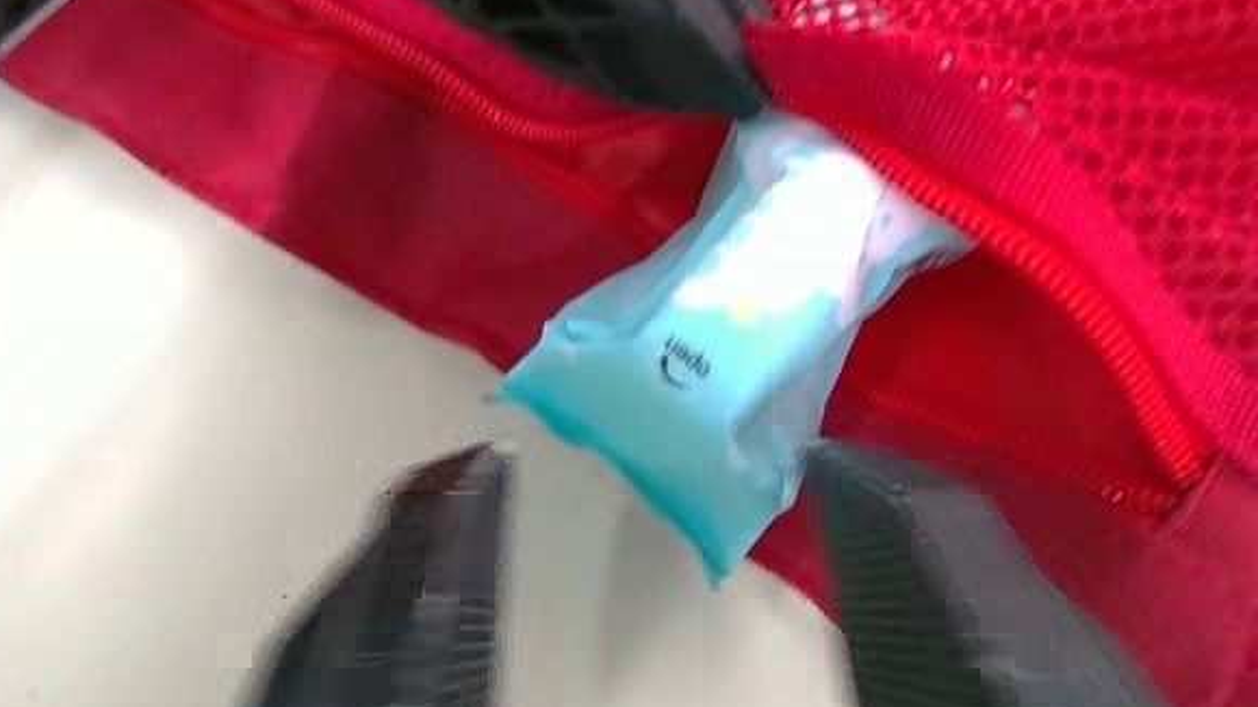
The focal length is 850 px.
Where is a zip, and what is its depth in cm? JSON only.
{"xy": [350, 35], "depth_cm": 16.8}
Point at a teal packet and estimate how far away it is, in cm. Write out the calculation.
Pixel: (690, 369)
Edge pixels: (620, 472), (877, 175)
Span in the image = √((877 − 620)² + (472 − 175)²) = 393 px
True span ≈ 5.2 cm
Depth = focal length × true span / span in the image = 850 × 5.2 / 393 = 11.2 cm
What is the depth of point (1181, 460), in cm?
11.5
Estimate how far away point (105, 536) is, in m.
0.143
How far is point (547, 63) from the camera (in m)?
0.117
